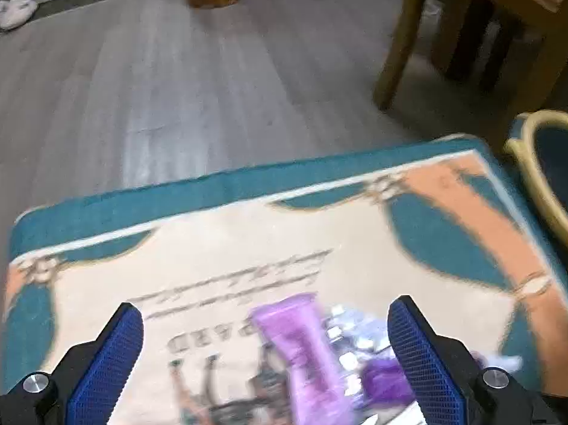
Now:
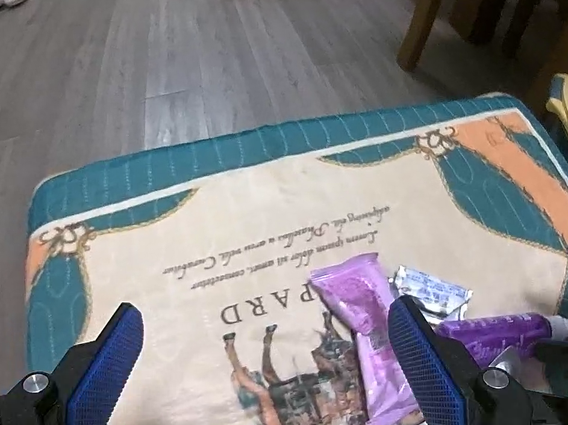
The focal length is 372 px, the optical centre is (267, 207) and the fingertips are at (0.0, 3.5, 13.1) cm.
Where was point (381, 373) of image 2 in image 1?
[310, 403]
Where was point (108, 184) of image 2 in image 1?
[79, 221]
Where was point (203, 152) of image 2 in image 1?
[163, 196]
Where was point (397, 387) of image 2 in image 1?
[324, 416]
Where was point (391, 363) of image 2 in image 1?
[319, 394]
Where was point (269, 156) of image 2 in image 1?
[223, 201]
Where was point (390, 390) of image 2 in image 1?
[317, 418]
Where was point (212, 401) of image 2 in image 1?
[158, 418]
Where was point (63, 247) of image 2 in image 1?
[37, 276]
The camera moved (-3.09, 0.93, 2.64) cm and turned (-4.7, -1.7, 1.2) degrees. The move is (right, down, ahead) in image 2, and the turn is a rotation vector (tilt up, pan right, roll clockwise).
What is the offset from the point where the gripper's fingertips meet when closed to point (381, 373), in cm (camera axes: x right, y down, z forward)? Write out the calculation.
Same point in image 1: (310, 403)
Lens distortion: too large to triangulate
Estimated depth ≈ 19.6 cm
Right of the camera ≈ 6.7 cm
Down from the camera ≈ 9.8 cm
From the fingertips = (right, down, depth) - fingertips = (6.7, 9.8, 19.6) - (0.0, 3.5, 13.1) = (6.7, 6.3, 6.5) cm
Would closing now pinch that exact spot? no
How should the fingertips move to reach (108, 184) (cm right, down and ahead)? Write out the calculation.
Same point in image 1: (79, 221)
Lens distortion: too large to triangulate
Estimated depth ≈ 27.9 cm
Right of the camera ≈ -12.7 cm
Down from the camera ≈ -1.9 cm
From the fingertips = (right, down, depth) - fingertips = (-12.7, -1.9, 27.9) - (0.0, 3.5, 13.1) = (-12.7, -5.4, 14.8) cm
Would closing now pinch that exact spot? no
